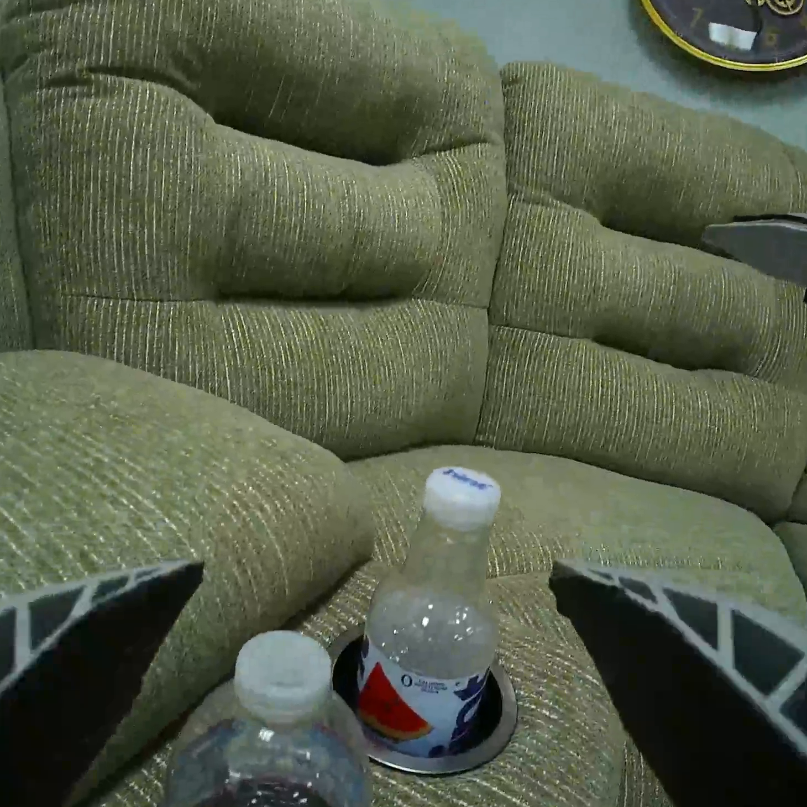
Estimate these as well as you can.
Under the rule 'ignore the white cap located at (461, 499) unless it is the farther of it and the clock from the lens', is the white cap located at (461, 499) ignored? Answer: yes
Cutting away the image from the top down, is the clock gone before the white cap located at (461, 499)? Answer: yes
Hauling the labelled bottle located at (431, 632) over to the clock, which side of the labelled bottle located at (431, 632) is the trailing side, left or right? Answer: left
Ignoring the half of the frame that the clock is in, which half remains to look at, left or right? Answer: left
